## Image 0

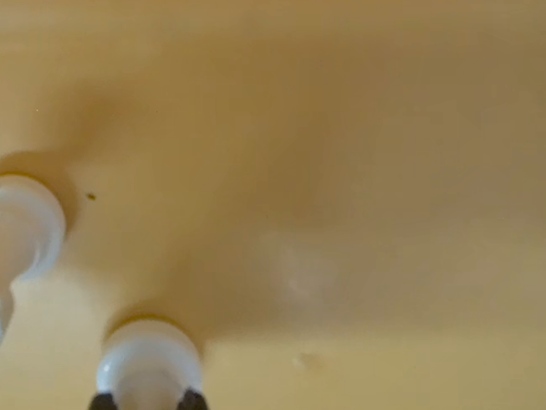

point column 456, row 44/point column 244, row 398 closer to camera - Point column 456, row 44
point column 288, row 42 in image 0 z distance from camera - 8.8 centimetres
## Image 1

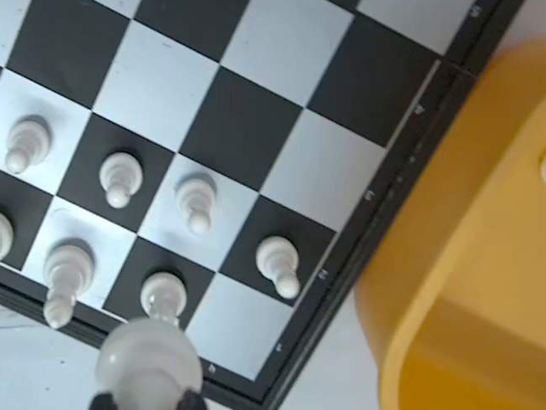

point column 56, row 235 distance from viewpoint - 21.4 centimetres
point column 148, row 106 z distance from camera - 20.2 centimetres
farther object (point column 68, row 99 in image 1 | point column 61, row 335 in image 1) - Point column 61, row 335 in image 1
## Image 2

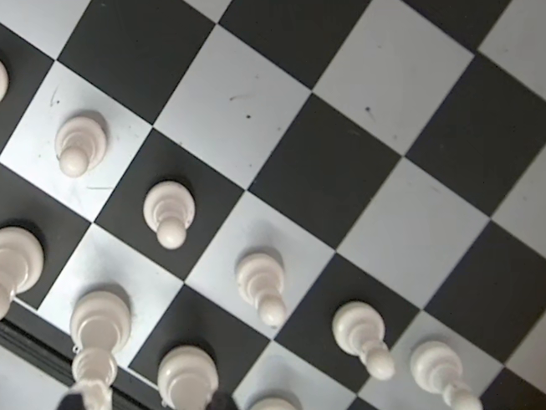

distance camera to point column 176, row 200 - 17.2 centimetres
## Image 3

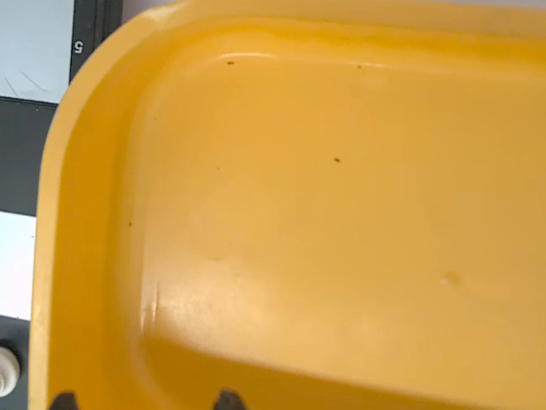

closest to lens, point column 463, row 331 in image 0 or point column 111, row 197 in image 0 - Point column 111, row 197 in image 0
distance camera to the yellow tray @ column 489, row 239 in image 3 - 20.7 centimetres
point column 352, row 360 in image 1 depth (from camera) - 28.7 centimetres
